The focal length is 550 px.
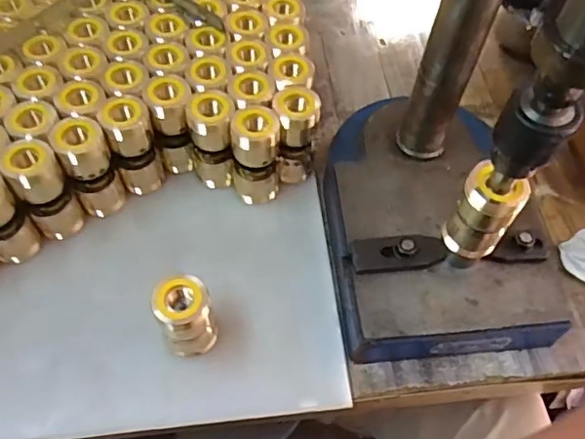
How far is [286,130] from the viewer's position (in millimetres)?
487

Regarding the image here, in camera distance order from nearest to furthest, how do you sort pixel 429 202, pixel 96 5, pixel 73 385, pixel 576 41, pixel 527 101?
pixel 576 41 → pixel 527 101 → pixel 73 385 → pixel 429 202 → pixel 96 5

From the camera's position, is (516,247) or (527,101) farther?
(516,247)

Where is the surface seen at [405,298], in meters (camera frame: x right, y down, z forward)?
(0.088, 0.062, 0.425)

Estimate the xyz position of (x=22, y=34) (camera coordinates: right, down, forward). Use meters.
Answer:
(-0.243, -0.166, 0.504)

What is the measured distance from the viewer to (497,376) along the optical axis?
446 millimetres

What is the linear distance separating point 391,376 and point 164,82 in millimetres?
312

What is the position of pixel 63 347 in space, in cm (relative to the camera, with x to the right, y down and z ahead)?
(-18.7, 10.5, 44.5)

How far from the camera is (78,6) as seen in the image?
1.734 ft

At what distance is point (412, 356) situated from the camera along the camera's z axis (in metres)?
0.45

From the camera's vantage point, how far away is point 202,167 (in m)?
0.52

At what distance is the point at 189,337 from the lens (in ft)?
1.35

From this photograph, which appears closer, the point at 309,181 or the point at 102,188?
the point at 102,188

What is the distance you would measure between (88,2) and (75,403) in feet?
1.20

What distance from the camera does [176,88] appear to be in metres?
0.47

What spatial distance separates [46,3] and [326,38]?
0.30 meters

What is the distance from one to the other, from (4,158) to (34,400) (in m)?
0.19

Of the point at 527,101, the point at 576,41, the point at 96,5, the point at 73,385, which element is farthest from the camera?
the point at 96,5

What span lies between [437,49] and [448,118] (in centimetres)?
7.9

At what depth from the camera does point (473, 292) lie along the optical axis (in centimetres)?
43.3

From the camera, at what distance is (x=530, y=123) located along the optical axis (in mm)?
310

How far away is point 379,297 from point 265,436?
717 millimetres

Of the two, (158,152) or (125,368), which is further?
(158,152)
